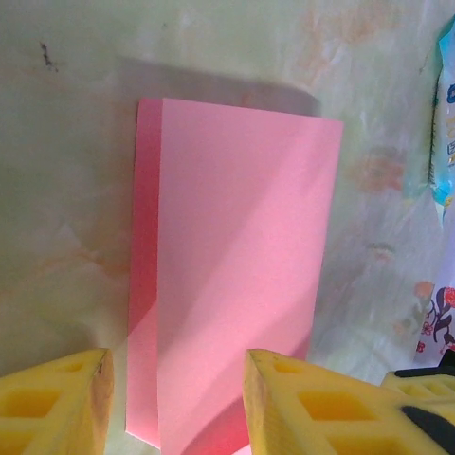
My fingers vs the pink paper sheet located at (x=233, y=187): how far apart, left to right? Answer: Right by 0.6 inches.
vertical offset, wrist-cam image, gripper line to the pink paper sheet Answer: Up by 1.2 inches.
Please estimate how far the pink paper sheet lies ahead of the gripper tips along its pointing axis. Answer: About 1.2 inches.
